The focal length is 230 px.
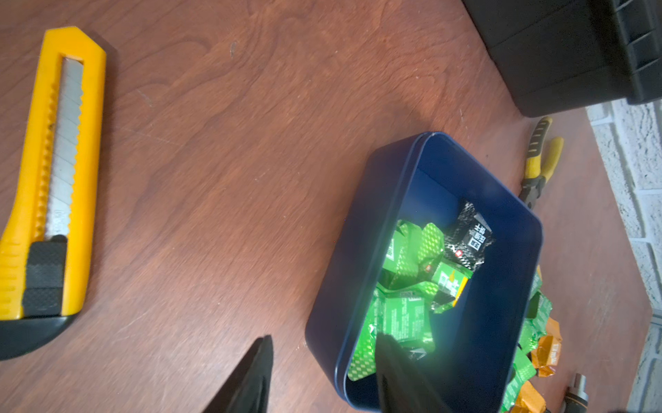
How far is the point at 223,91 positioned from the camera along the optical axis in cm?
15.9

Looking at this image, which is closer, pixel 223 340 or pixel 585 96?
pixel 223 340

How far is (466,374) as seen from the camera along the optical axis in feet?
0.77

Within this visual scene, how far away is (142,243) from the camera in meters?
0.14

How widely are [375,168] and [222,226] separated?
4.89 inches

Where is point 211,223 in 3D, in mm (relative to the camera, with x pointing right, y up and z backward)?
(-79, -8, -158)

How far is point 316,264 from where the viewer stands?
191 millimetres

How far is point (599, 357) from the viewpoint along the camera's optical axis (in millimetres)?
449

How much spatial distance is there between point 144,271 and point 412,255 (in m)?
0.20

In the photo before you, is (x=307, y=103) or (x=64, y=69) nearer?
(x=64, y=69)

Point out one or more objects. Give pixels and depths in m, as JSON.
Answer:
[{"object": "yellow utility knife", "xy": [54, 171], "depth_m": 0.117}]

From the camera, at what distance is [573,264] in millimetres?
395

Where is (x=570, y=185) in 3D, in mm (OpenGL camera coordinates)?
(402, 39, -381)

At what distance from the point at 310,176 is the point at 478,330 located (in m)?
0.23

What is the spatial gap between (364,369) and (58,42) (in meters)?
0.26

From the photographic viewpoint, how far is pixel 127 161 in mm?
138

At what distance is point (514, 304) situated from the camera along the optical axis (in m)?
0.23
